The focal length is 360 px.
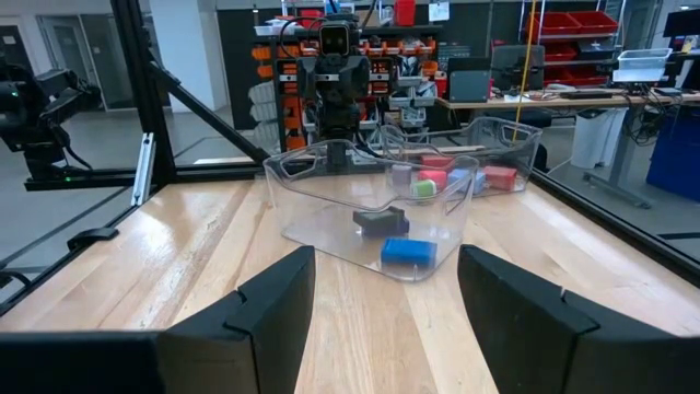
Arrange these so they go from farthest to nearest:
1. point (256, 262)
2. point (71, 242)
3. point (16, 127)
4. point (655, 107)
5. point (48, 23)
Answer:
point (48, 23) > point (655, 107) > point (16, 127) > point (71, 242) > point (256, 262)

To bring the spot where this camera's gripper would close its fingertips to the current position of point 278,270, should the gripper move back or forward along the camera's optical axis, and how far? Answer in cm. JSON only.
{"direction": "back", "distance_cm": 2.5}

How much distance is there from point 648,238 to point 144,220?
2.321 feet

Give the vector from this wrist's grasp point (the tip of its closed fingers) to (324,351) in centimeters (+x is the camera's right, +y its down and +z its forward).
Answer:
(-3.4, 11.2, 19.0)

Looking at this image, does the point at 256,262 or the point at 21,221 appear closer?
the point at 256,262

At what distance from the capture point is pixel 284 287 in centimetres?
7.5

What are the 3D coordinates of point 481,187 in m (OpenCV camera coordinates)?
(0.224, -0.018, 0.607)

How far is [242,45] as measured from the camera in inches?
149.01

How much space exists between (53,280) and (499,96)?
2.50 m

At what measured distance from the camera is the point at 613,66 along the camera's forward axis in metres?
2.48

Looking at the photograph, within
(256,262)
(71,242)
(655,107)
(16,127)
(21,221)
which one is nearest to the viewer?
(256,262)

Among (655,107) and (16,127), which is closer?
(16,127)

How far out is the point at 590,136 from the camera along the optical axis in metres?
3.16

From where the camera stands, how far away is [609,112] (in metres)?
2.97

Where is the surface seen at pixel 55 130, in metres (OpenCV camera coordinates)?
(-0.573, -0.130, 0.673)

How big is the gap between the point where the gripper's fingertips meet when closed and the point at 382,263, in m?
0.31

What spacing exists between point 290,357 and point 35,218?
12.098ft

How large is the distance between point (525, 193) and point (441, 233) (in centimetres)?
29.4

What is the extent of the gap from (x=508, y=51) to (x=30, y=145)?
3034mm

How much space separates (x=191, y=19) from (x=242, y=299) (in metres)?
5.50

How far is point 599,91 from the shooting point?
2393 millimetres

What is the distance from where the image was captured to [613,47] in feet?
15.17

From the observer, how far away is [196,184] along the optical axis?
71.9 cm

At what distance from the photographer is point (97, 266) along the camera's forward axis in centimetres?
43.9

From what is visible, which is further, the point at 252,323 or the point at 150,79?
the point at 150,79

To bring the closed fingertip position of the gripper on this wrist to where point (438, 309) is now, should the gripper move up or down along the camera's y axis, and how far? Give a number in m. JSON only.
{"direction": "down", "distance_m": 0.090}

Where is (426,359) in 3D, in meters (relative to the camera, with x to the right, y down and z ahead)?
(0.061, 0.132, 0.287)
